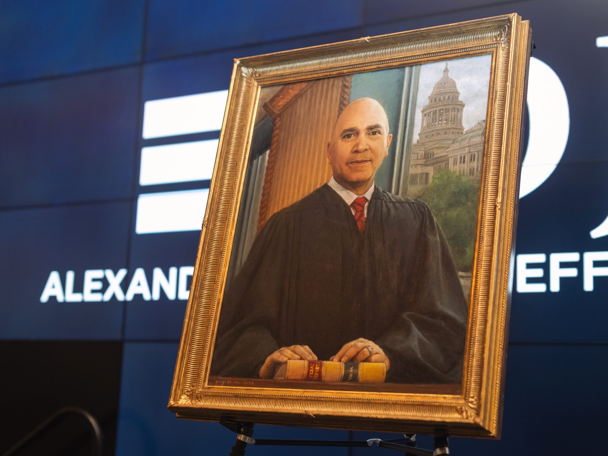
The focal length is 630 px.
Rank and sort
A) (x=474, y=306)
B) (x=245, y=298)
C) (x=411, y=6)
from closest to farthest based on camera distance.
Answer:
(x=474, y=306), (x=245, y=298), (x=411, y=6)

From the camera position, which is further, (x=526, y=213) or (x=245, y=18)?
(x=245, y=18)

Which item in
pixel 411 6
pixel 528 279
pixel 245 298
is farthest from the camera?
pixel 411 6

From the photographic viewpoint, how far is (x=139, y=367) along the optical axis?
3.11m

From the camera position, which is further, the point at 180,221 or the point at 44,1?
the point at 44,1

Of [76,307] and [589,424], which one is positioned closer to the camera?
[589,424]

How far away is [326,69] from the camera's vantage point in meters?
2.23

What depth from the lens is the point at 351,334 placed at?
1.84 meters

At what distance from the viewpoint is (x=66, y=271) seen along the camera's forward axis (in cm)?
339

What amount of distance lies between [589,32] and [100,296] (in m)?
2.63

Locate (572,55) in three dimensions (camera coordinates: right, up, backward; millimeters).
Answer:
(1113, 715, -2583)

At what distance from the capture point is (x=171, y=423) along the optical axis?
3.01 meters

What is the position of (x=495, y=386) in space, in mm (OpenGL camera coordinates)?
(485, -401, -1582)

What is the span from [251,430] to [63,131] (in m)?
2.36

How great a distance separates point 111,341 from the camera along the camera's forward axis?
3199 millimetres

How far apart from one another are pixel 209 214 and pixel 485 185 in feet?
3.00

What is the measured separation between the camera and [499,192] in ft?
5.77

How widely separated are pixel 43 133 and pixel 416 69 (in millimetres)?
2399

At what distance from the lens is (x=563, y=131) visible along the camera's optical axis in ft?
8.33

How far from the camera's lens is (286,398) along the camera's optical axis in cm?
178

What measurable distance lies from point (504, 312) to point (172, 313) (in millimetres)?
1897

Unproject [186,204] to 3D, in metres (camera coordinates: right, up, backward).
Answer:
(-0.60, 0.12, -3.18)

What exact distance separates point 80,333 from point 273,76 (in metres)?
1.81
